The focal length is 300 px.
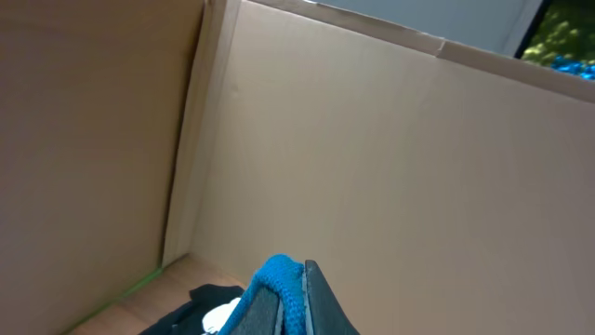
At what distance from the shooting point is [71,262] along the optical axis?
63.0cm

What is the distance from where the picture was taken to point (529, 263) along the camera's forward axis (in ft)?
1.922

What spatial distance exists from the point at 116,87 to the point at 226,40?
0.276 metres

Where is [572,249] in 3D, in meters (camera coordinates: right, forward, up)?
(0.505, 0.551, -0.150)

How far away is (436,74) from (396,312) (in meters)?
0.554

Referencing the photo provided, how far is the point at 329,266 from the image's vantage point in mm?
779

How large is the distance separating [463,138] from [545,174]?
0.151m

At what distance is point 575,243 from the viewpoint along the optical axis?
1.792ft

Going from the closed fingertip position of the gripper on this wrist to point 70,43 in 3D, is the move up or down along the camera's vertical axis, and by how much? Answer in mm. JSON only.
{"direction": "up", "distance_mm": 234}

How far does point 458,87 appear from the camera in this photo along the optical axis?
562mm

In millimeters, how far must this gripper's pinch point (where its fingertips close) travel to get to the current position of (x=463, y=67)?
590

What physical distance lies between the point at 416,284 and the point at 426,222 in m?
0.156

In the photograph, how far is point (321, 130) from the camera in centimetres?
69.4

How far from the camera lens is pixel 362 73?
62.7 centimetres

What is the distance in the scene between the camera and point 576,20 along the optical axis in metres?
2.218

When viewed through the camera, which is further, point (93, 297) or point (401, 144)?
point (93, 297)

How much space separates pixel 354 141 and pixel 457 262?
34.0 centimetres

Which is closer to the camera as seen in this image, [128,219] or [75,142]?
[75,142]

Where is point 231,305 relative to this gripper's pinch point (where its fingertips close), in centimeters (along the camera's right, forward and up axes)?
(-17.7, 71.0, -33.4)

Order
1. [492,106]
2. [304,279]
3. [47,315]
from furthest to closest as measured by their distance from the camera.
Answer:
[47,315] > [492,106] > [304,279]

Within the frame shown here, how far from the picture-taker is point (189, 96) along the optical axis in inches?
29.58

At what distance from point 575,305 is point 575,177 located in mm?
256

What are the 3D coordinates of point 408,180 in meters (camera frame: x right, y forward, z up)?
(0.234, 0.641, -0.025)

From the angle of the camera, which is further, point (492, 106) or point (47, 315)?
point (47, 315)

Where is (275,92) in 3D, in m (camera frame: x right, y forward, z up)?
(-0.054, 0.718, 0.180)

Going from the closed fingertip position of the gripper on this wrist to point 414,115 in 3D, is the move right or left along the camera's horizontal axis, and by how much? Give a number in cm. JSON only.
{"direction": "right", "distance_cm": 23.4}

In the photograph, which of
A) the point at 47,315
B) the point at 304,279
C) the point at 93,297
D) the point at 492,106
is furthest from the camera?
the point at 93,297
